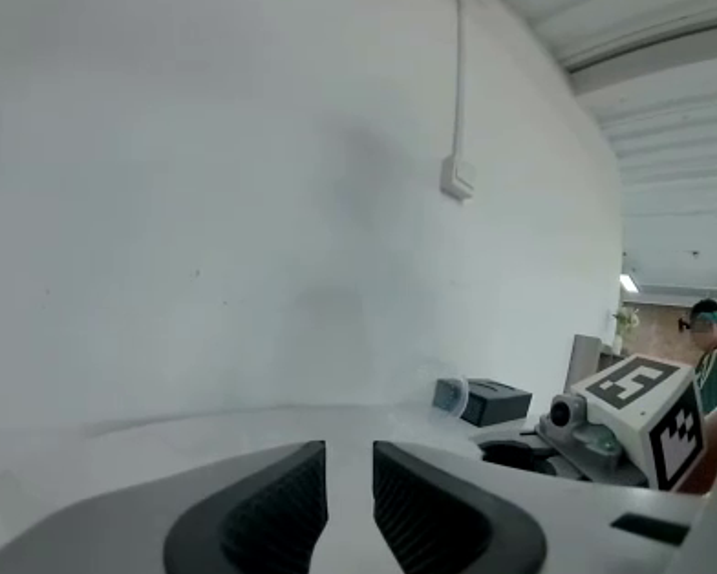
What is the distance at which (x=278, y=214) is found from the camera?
18.80 inches

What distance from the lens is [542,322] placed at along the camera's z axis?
0.965 meters

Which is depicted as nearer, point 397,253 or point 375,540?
point 375,540

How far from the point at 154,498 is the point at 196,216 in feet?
1.460

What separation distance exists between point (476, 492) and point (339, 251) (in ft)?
1.636

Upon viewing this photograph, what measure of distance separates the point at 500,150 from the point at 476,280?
0.454 m

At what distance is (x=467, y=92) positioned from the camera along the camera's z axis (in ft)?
2.408

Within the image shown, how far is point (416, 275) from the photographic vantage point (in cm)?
63.4

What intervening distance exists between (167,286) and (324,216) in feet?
0.997

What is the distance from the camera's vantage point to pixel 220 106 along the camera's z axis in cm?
41.7

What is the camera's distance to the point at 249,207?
0.452m

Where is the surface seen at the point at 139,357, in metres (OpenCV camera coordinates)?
(-0.350, 0.108, 0.362)

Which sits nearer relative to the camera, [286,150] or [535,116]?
[286,150]

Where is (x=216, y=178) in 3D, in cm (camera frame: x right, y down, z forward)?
(-23.7, -18.7, 42.2)

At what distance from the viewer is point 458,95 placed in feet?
2.336

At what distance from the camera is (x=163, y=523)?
0.047 metres

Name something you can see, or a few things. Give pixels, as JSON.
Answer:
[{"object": "person", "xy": [708, 339]}]

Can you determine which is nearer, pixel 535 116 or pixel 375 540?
pixel 375 540
